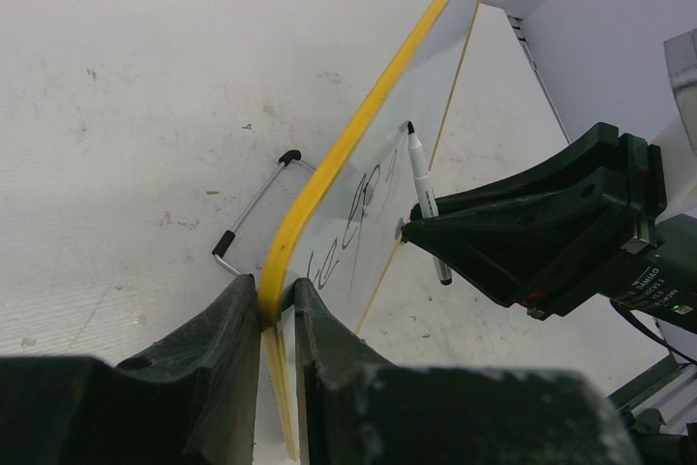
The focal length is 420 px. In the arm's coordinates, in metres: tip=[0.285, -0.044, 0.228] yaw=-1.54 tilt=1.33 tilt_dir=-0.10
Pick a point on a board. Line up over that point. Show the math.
Board: pixel (318, 237)
Where the gripper would land: (274, 285)
Offset right in the image: about 0.010 m
Offset up in the image: about 0.015 m
Image right, in the arm's axes = (cos(yaw), sin(yaw)) = (cos(-1.54), sin(-1.54)) = (0.031, -1.000)
Image up, in the arm's axes = (-sin(yaw), cos(yaw)) = (1.000, 0.031)
Move = offset right * image right + offset up * image up = 0.010 * (0.031, -1.000) + 0.015 * (1.000, 0.031) = (0.015, -0.010) m
Goal = tip + move = (0.285, -0.044) + (0.015, -0.010) = (0.300, -0.054) m
Length of the move = sqrt(0.015^2 + (-0.010)^2) = 0.018 m
Already lined up (within 0.02 m)? 0.018 < 0.02, so yes
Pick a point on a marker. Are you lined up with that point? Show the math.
Marker: pixel (426, 198)
Where the gripper would land: (274, 285)
Offset right in the image: about 0.124 m
Offset up in the image: about 0.086 m
Image right, in the arm's axes = (cos(yaw), sin(yaw)) = (cos(-1.54), sin(-1.54)) = (0.031, -1.000)
Image up, in the arm's axes = (-sin(yaw), cos(yaw)) = (1.000, 0.031)
Move = offset right * image right + offset up * image up = 0.124 * (0.031, -1.000) + 0.086 * (1.000, 0.031) = (0.090, -0.121) m
Goal = tip + move = (0.285, -0.044) + (0.090, -0.121) = (0.375, -0.165) m
Length of the move = sqrt(0.090^2 + (-0.121)^2) = 0.151 m
Lined up (within 0.02 m)? 0.151 >= 0.02, so no
